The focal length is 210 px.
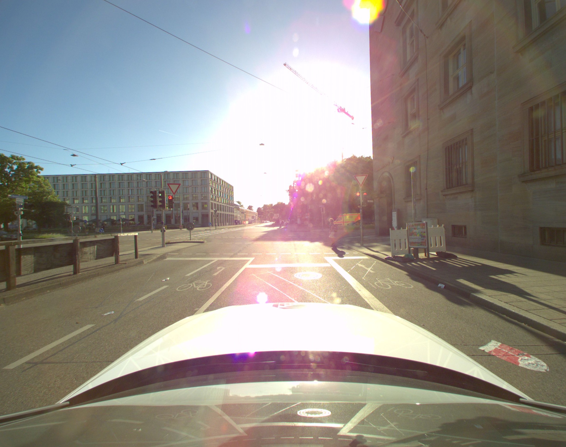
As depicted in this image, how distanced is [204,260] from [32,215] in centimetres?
5568

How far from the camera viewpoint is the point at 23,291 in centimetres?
458

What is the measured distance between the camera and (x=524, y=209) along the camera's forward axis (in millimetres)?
6679

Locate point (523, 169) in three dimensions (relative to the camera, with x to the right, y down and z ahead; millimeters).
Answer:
(7437, -1619, 6648)

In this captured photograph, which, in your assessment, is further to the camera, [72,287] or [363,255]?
[363,255]

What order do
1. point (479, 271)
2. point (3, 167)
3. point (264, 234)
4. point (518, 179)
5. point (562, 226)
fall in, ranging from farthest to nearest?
point (3, 167)
point (264, 234)
point (518, 179)
point (562, 226)
point (479, 271)

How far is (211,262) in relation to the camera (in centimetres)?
828

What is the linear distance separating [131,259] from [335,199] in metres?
40.7

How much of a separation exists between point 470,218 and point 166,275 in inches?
452

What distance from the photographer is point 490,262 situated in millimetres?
6239

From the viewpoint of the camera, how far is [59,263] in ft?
18.7

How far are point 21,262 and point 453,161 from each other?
14.9 meters

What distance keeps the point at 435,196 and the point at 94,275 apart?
14.1 meters

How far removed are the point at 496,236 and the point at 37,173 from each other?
74.5m

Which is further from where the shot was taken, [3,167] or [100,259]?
[3,167]

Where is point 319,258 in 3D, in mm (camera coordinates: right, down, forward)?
(1340, 1493, 8755)

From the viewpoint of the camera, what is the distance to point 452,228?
9.72 m

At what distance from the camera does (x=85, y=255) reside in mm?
6434

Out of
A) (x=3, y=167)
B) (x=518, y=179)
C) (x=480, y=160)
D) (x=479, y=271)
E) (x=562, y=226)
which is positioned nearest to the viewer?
(x=479, y=271)

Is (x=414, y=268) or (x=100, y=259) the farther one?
(x=100, y=259)

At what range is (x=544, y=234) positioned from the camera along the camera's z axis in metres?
6.35

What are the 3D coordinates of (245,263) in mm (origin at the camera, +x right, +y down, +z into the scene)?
(-1584, 1547, 8043)

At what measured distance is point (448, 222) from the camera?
9917mm
